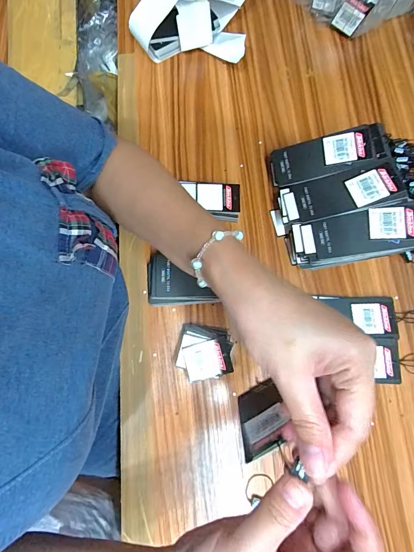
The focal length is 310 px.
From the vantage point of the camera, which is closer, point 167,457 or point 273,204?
point 167,457

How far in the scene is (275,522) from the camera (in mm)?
182

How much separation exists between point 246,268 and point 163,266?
0.179m

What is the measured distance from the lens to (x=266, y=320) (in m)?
0.185

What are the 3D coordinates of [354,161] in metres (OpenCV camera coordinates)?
(0.168, -0.134, 0.363)

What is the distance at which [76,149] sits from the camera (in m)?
0.245

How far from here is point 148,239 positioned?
27.2 cm

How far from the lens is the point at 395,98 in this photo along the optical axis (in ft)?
1.525

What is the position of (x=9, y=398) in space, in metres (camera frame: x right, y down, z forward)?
(-0.115, 0.070, 0.179)

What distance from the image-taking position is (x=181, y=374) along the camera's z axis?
37.1 centimetres

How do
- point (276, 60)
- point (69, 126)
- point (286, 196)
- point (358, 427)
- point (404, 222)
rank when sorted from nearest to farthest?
point (358, 427) → point (69, 126) → point (404, 222) → point (286, 196) → point (276, 60)

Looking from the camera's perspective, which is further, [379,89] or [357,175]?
[379,89]

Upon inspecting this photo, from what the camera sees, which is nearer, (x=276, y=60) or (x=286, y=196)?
(x=286, y=196)

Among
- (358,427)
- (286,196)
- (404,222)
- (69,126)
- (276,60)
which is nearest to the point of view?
(358,427)

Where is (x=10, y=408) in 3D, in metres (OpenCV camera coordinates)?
(-0.114, 0.075, 0.180)

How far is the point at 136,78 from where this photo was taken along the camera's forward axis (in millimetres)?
423

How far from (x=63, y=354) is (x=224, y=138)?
344mm

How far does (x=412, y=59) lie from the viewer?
46.9 centimetres

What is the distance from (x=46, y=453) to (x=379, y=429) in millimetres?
348

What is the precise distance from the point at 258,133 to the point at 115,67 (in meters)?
0.325

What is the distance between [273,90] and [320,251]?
260mm

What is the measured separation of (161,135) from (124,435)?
15.09 inches

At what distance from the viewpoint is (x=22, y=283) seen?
0.179m
